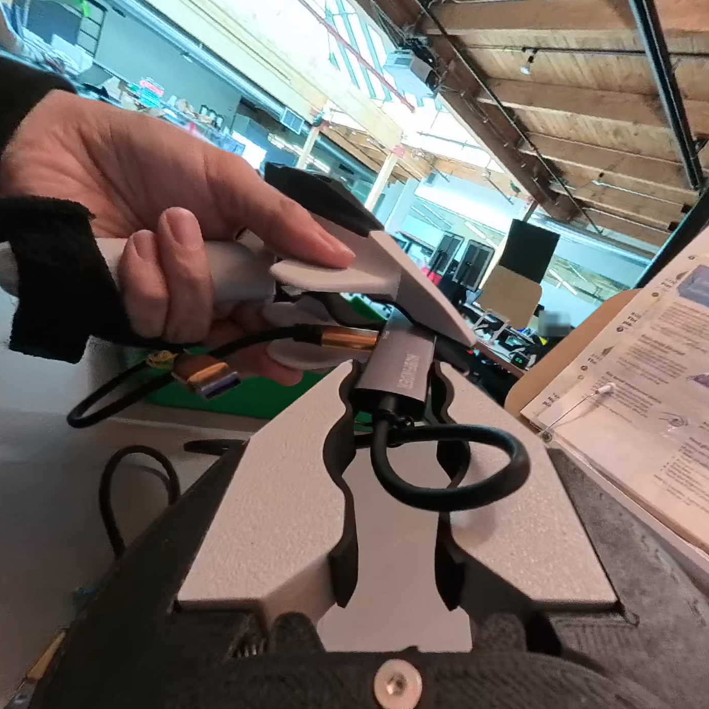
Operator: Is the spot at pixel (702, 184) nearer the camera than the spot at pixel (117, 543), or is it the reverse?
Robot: the spot at pixel (117, 543)
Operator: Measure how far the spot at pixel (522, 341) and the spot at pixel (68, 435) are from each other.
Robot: 2668 mm
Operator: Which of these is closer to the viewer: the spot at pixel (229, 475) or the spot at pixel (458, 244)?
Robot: the spot at pixel (229, 475)
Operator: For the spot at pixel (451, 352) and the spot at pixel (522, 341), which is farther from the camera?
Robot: the spot at pixel (522, 341)
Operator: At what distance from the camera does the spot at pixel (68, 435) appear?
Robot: 262 mm
